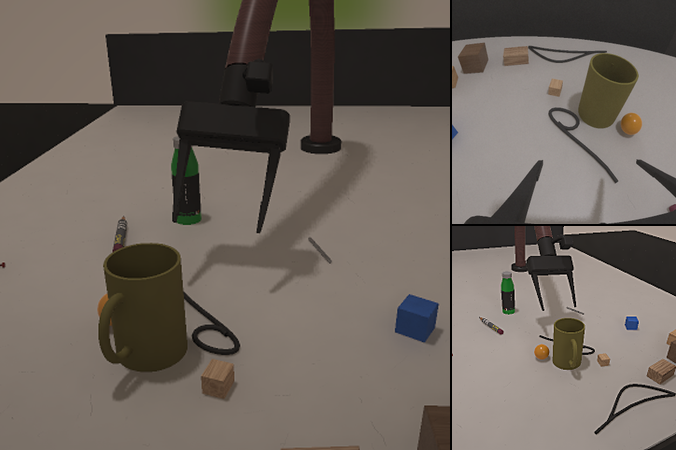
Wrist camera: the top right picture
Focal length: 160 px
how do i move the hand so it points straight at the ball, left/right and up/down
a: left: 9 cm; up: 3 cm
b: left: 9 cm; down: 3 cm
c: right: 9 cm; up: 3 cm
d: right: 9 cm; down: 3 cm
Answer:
c
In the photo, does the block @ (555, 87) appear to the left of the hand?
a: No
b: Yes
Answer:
b
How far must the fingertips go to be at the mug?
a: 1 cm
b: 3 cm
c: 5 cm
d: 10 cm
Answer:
d
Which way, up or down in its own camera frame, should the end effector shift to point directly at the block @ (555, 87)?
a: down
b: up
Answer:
b
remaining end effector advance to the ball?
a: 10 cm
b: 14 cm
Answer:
a
